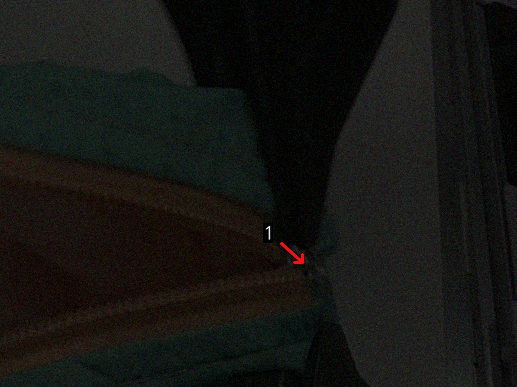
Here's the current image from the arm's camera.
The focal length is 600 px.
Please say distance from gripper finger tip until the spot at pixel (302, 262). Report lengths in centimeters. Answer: 2.9 cm.
